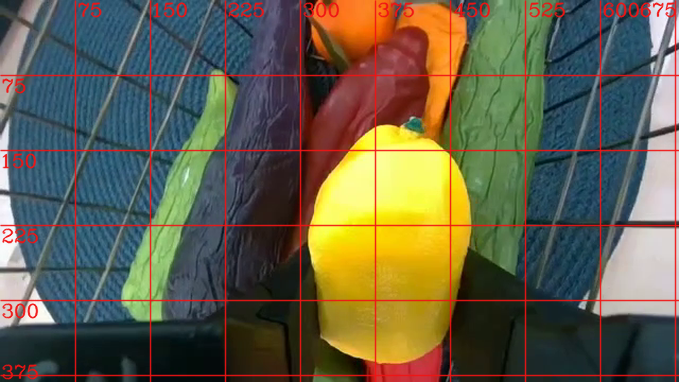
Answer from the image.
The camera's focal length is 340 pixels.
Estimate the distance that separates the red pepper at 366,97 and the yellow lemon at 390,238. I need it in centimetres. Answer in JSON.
{"result_cm": 7.4}
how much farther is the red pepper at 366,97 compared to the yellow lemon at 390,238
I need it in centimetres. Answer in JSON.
{"result_cm": 5.7}
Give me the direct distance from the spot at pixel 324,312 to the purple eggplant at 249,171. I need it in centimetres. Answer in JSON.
{"result_cm": 6.1}
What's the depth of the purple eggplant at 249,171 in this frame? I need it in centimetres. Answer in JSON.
{"result_cm": 12.4}
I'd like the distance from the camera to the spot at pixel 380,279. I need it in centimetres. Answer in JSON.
{"result_cm": 8.0}
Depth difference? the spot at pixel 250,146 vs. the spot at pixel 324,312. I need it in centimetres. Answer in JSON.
{"result_cm": 3.8}
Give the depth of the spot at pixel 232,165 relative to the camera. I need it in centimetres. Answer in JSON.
{"result_cm": 12.6}
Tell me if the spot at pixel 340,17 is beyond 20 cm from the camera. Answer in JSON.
{"result": false}
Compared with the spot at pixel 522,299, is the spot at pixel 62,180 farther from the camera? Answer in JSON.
{"result": true}
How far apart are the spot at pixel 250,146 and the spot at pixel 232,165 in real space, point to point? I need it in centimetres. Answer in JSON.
{"result_cm": 1.0}
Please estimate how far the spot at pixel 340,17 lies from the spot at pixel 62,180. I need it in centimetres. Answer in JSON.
{"result_cm": 20.5}
